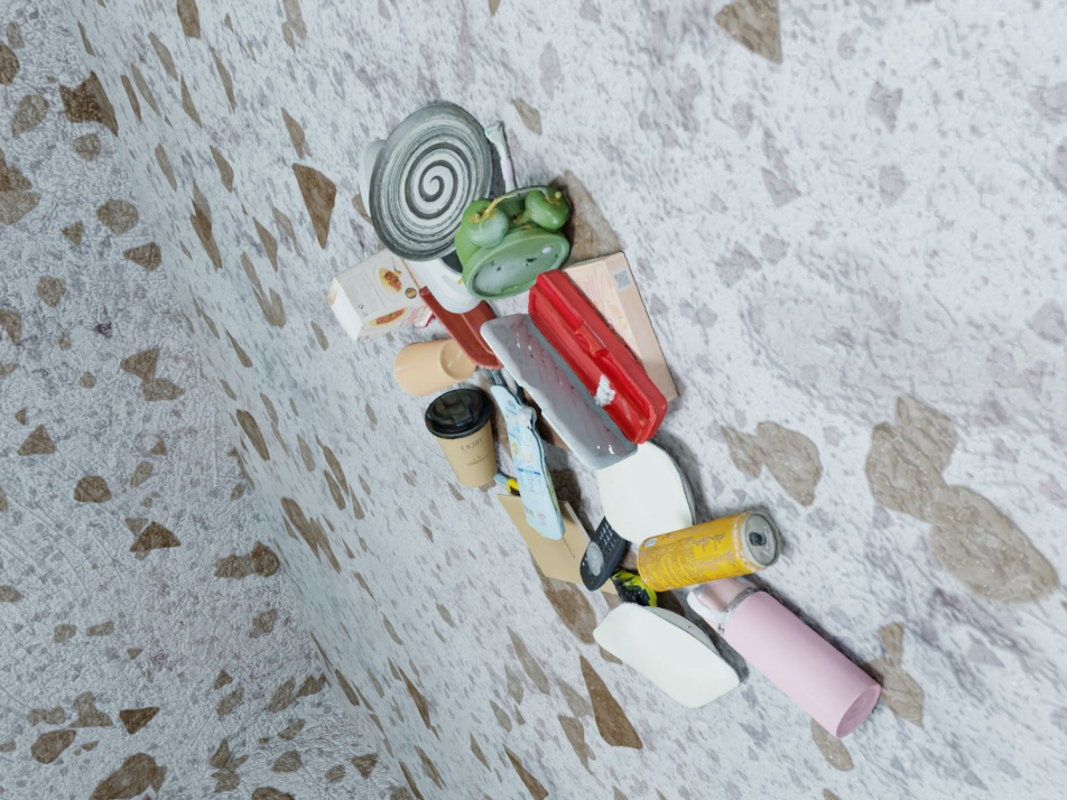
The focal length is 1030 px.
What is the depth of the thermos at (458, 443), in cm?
143.3
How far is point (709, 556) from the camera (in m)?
0.99
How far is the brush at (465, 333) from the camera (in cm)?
127.6
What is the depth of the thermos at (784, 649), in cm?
101.1
